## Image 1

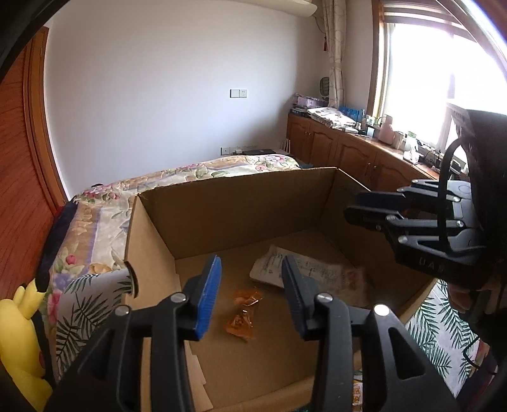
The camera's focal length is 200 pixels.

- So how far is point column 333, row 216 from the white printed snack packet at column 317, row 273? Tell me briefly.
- Looks like 11.3 centimeters.
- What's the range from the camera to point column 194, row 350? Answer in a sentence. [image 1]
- It's 17.2 centimeters away.
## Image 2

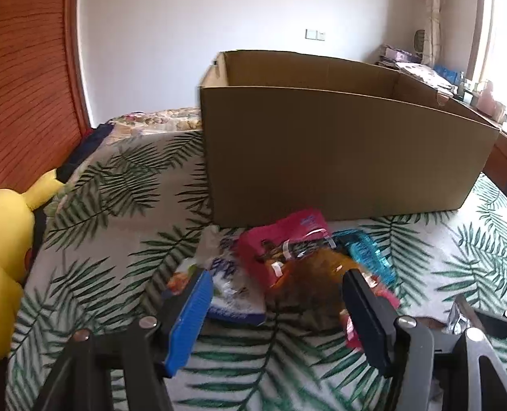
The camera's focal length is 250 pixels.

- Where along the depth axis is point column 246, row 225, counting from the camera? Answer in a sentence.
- That's 21.4 centimeters.
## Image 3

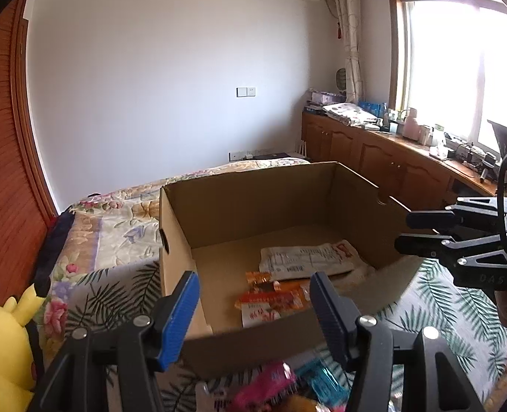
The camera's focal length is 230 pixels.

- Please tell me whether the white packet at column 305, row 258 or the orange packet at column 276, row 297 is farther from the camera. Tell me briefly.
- The white packet.
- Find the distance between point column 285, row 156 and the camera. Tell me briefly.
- Roughly 217.1 centimeters.
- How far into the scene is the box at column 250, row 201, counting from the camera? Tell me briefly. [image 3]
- Approximately 36.6 centimeters.
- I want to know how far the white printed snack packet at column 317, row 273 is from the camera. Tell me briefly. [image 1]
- Maybe 25.7 centimeters.
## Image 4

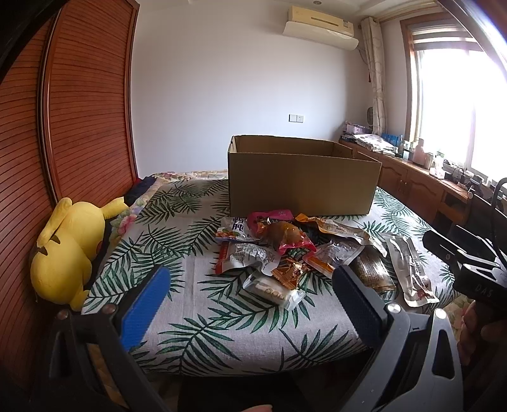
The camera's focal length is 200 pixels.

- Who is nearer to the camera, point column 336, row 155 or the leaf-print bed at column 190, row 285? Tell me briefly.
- Should be the leaf-print bed at column 190, row 285.
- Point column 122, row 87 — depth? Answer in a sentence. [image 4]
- Point column 122, row 87 sits about 81.2 centimeters away.
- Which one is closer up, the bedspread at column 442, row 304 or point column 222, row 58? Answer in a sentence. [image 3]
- It looks like the bedspread at column 442, row 304 is nearer.
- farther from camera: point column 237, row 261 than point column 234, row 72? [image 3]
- no
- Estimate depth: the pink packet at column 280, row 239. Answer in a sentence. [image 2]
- It's 16.8 centimeters away.
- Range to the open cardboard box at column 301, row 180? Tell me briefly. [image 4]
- Roughly 32.9 centimeters.
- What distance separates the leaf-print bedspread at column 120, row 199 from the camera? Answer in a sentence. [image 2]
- It's roughly 24.4 centimeters from the lens.
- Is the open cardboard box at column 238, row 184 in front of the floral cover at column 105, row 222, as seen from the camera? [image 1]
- yes
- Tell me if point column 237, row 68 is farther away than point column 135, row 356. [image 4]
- yes
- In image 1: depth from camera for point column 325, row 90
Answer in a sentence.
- The camera is 177.5 centimeters from point column 325, row 90.
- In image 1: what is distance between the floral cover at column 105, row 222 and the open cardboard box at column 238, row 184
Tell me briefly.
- Straight line: 74.3 centimeters.
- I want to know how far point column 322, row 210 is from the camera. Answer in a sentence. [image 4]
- The depth is 36.5 centimeters.
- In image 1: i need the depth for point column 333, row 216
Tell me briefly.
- Somewhere near 32.1 centimeters.
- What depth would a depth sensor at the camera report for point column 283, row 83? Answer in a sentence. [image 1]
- It's about 171.2 centimeters away.
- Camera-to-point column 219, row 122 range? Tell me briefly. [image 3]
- About 187.5 centimeters.
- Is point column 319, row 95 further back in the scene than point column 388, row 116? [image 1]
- yes
